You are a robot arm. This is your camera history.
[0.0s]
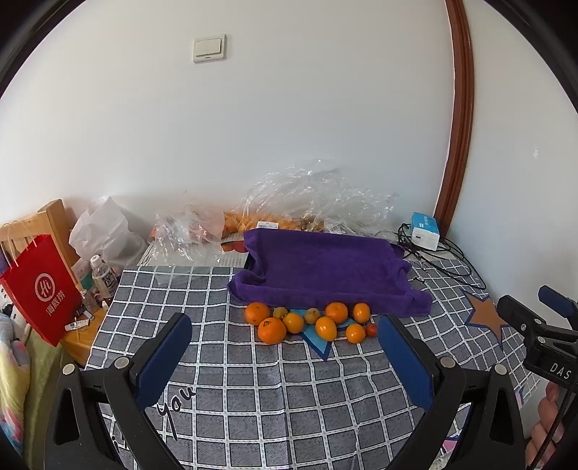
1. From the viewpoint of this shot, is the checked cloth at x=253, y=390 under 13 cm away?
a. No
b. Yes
a
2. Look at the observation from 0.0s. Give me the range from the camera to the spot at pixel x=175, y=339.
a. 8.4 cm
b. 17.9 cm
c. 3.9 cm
a
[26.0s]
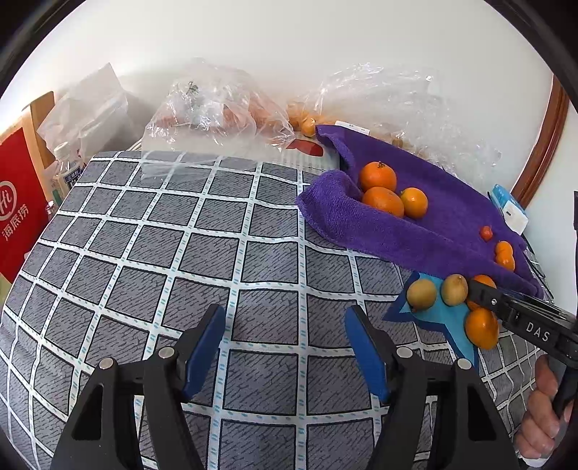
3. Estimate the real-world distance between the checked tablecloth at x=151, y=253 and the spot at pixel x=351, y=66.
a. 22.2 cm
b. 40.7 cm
b
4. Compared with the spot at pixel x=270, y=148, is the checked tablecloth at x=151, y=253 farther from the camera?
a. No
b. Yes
a
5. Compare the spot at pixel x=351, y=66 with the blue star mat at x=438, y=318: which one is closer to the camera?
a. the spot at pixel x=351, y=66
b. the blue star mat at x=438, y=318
b
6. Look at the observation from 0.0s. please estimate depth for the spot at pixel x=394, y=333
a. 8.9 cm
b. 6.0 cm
a
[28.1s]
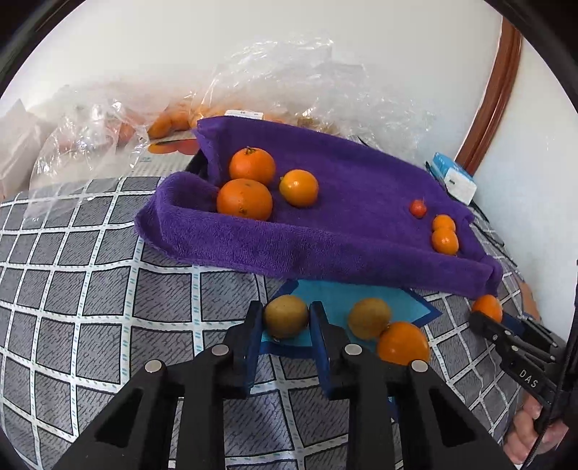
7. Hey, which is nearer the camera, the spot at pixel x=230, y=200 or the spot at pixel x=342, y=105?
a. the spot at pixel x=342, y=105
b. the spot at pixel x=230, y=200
b
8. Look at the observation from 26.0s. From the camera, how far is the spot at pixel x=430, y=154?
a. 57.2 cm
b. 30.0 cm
b
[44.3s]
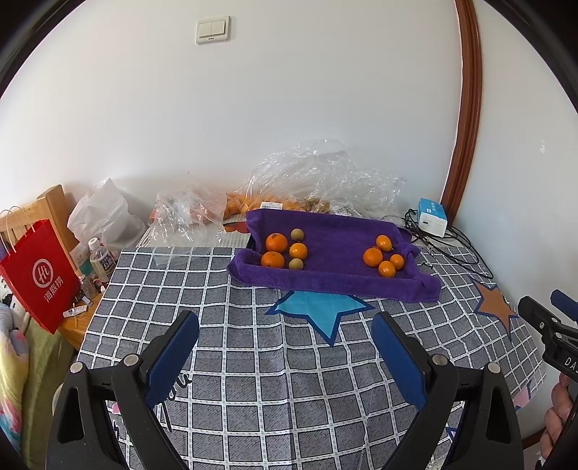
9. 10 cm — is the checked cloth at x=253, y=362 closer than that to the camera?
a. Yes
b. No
b
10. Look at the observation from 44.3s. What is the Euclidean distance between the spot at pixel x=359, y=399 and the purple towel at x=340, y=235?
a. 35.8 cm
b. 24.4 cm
a
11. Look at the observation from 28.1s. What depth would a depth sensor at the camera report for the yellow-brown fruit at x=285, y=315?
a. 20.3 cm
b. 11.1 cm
b
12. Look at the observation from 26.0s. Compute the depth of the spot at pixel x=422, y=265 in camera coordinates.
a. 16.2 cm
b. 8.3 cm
a
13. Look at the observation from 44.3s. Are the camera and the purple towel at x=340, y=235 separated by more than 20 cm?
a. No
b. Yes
b
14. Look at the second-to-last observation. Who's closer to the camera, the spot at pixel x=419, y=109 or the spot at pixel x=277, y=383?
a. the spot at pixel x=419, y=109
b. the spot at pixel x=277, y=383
b
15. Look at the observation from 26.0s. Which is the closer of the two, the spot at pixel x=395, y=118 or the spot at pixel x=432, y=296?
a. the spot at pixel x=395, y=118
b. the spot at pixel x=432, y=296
b
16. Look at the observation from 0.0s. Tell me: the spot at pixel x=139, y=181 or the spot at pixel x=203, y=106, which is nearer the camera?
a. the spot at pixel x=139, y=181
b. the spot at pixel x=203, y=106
b
